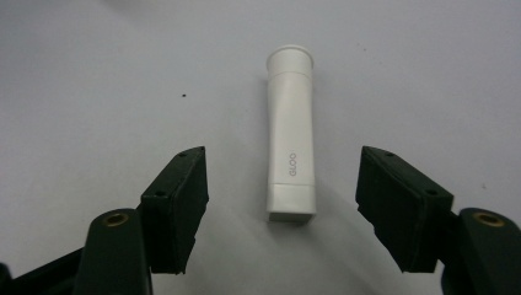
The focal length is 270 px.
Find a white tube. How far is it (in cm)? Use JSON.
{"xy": [291, 203], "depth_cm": 10.6}
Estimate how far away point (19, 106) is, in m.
0.15
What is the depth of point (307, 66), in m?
0.14
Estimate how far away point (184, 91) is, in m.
0.16
